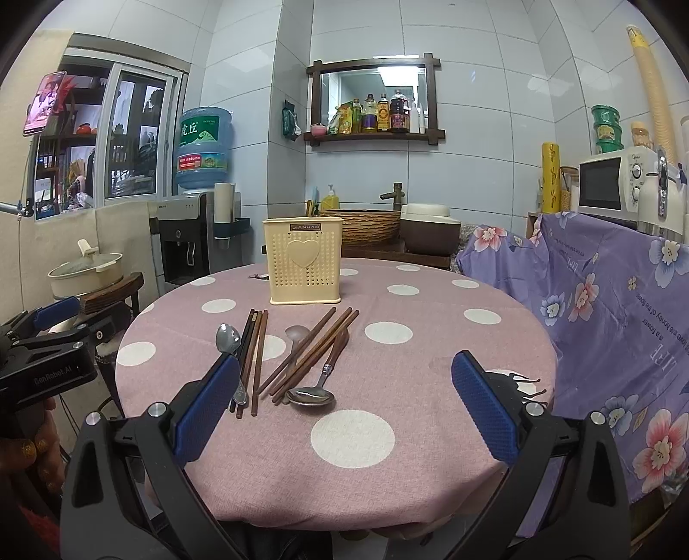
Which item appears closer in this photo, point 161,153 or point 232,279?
point 232,279

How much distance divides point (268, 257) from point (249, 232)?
83.9 cm

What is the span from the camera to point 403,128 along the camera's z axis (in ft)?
3.75

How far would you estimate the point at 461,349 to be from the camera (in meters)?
0.33

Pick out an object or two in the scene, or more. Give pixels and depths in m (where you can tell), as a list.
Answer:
- round pink polka-dot table (430, 357): 0.315 m
- floral purple cloth (603, 310)
- basket (366, 224): 1.026 m
- wooden-handled spoon (316, 387): 0.258 m
- pale spoon (296, 333): 0.366 m
- microwave (611, 185)

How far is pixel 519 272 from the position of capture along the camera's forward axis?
0.80 m

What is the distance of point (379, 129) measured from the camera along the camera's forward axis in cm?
121.2

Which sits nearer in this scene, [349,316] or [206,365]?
[206,365]

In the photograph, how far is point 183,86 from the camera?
0.94 meters

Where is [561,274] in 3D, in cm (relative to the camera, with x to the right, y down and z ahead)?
(83.7, -1.3, 77.2)

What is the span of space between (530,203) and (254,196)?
144.2cm

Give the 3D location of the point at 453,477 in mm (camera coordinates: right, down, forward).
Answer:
(82, 150, 145)

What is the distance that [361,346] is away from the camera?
0.34 metres

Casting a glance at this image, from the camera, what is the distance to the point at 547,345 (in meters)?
0.31

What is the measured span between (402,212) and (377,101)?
29.22 inches

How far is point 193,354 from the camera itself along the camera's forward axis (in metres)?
0.30

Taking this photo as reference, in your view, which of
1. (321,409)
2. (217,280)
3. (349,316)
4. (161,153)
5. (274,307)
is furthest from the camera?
(161,153)

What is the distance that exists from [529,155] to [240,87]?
156.7 cm
